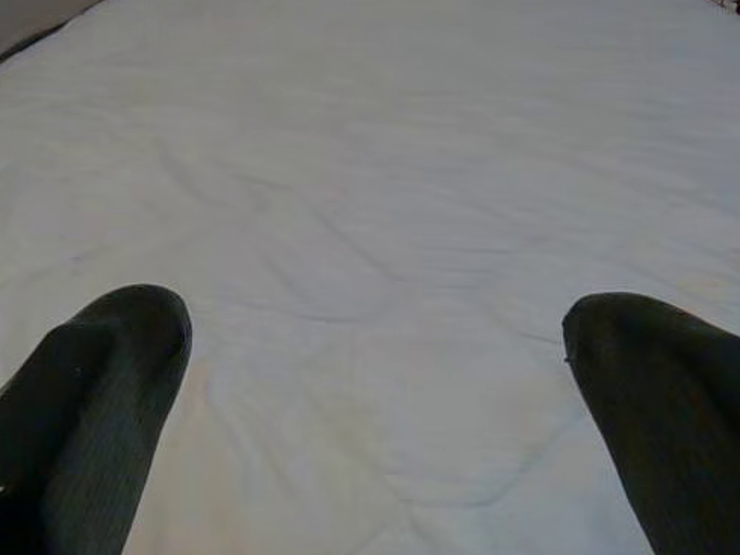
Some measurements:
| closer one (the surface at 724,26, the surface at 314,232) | The surface at 314,232. |
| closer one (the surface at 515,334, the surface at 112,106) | The surface at 515,334. |
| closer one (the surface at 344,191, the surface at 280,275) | The surface at 280,275. |
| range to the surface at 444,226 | 40.2 centimetres. |
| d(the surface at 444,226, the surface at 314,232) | 8.4 centimetres. |
